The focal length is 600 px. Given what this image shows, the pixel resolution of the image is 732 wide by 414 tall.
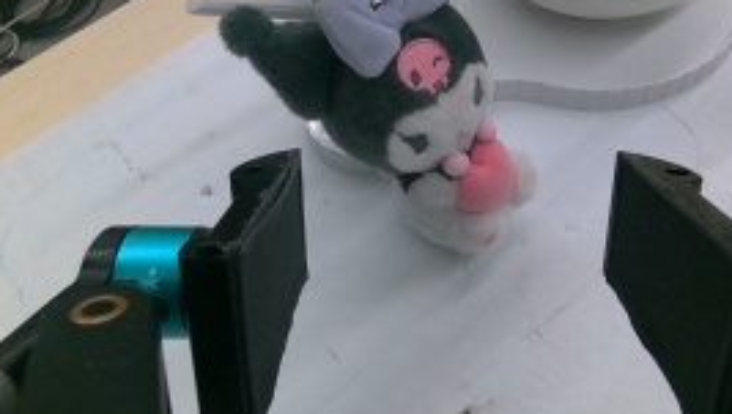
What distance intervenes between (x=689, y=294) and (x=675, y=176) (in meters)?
0.021

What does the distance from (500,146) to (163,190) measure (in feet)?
0.542

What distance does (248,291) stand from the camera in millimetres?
77

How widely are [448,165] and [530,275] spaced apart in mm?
68

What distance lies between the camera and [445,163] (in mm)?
214

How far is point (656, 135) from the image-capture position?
27.0 centimetres

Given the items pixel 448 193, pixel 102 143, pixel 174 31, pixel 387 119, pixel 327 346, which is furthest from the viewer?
pixel 174 31

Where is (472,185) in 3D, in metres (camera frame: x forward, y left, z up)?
(0.218, -0.040, 0.008)

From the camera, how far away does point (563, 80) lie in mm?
274

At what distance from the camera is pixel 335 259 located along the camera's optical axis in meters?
0.263

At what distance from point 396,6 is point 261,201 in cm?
12.3

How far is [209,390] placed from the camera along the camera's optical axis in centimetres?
7.9

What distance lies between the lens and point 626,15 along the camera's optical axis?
0.261m

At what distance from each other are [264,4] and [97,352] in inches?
6.67

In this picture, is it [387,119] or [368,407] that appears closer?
[387,119]

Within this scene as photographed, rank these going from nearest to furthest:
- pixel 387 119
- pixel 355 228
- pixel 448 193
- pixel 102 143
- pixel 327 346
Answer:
pixel 387 119 < pixel 448 193 < pixel 327 346 < pixel 355 228 < pixel 102 143

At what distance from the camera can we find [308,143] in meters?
0.293

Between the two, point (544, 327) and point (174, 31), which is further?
point (174, 31)

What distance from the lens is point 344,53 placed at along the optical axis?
0.602 ft

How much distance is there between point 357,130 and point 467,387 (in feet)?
0.358

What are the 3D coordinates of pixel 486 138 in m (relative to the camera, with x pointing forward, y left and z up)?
(0.219, -0.045, 0.026)

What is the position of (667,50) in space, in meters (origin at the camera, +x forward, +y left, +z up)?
(0.275, -0.147, 0.076)

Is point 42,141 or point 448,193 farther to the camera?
point 42,141
